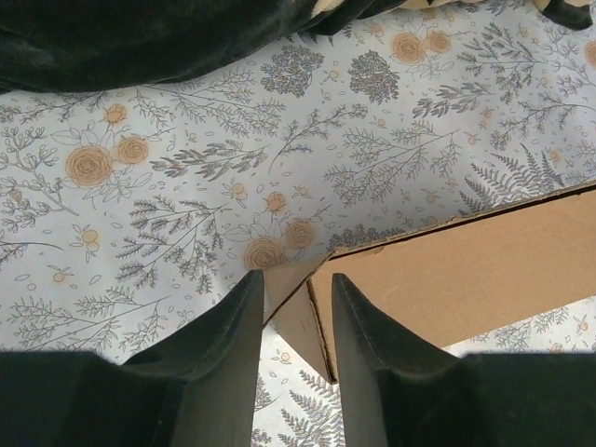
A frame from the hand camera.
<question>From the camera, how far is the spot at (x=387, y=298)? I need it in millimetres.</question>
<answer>203</answer>
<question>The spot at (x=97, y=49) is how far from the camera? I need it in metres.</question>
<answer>0.308</answer>
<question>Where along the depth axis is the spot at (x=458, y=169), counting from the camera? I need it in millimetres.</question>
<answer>435</answer>
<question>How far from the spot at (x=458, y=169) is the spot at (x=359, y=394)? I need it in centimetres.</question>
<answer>40.1</answer>
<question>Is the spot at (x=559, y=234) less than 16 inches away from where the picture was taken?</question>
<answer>Yes</answer>
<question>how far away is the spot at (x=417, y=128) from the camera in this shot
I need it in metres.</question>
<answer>0.435</answer>
